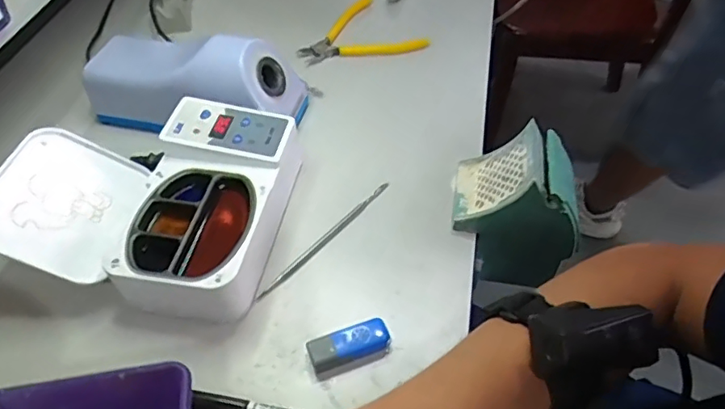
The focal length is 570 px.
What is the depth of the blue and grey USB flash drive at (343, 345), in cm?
42.8
